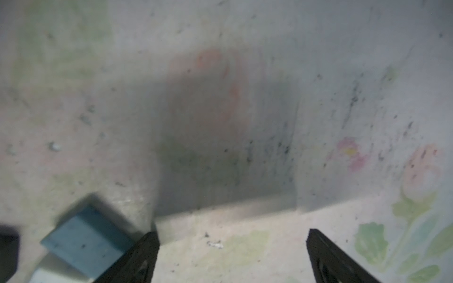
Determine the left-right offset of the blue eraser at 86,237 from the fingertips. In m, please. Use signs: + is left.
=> +0.073
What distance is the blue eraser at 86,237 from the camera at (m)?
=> 0.081
